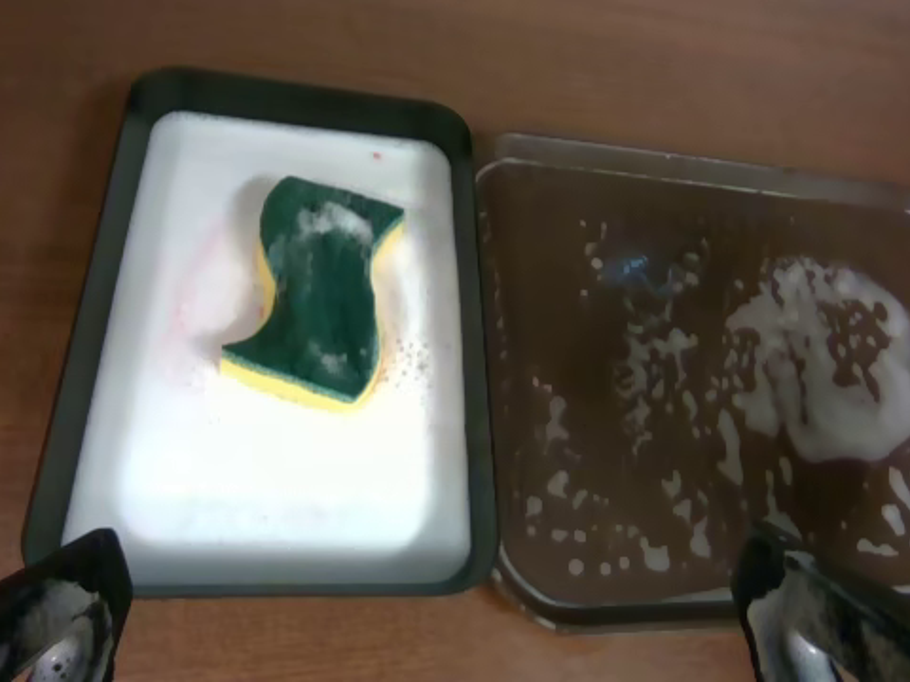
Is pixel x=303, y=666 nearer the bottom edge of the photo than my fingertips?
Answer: yes
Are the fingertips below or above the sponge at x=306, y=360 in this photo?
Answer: below
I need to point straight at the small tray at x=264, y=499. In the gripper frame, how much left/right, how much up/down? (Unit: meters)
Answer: 0.076 to the left / 0.113 down
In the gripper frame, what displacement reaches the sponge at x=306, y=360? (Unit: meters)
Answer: 0.058 to the left / 0.059 down / 0.176 forward
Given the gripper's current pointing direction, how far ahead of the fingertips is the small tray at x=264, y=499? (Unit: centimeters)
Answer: 14.6
